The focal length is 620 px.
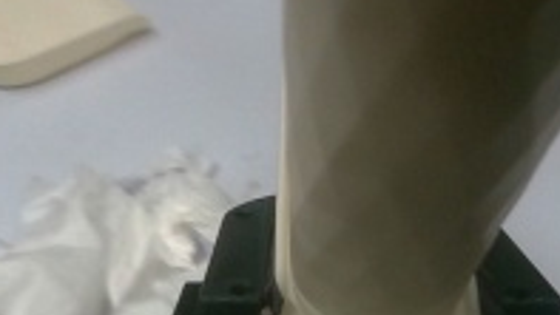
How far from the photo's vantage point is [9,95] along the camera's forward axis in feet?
1.151

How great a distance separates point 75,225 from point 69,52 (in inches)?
5.78

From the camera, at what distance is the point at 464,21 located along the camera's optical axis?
0.040 metres

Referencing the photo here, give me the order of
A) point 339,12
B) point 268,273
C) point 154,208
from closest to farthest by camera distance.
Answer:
1. point 339,12
2. point 268,273
3. point 154,208

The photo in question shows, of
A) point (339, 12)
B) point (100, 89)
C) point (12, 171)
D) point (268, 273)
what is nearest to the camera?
point (339, 12)

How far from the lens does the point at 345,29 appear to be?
0.145 feet

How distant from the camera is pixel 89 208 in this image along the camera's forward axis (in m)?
0.258

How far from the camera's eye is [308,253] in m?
0.070

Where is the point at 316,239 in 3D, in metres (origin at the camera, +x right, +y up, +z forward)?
(0.004, -0.009, 0.067)

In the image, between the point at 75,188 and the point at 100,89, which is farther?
the point at 100,89

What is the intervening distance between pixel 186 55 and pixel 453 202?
12.85 inches

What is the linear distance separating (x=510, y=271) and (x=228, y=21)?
325 millimetres

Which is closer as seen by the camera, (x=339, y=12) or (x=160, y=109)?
(x=339, y=12)

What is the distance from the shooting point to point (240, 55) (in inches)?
14.37

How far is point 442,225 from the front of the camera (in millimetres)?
58

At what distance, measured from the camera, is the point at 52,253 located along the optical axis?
23.4cm

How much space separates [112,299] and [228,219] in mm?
155

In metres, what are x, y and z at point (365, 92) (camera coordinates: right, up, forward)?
(0.006, 0.005, 0.047)

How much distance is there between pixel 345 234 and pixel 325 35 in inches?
0.92

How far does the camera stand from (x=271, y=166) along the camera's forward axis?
1.005 ft

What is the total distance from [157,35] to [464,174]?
349 millimetres

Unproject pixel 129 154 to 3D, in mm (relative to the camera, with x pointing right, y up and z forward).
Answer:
(-76, 1, 315)

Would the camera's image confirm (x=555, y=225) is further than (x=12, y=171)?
No
